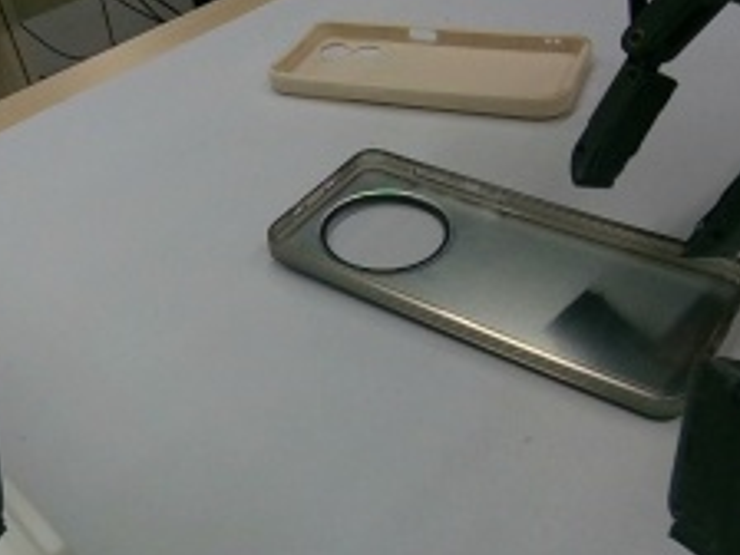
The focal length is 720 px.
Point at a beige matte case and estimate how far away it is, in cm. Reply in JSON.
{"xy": [490, 74], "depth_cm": 39.4}
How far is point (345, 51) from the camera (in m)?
0.444
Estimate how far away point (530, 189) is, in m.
0.319
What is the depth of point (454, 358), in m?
0.252
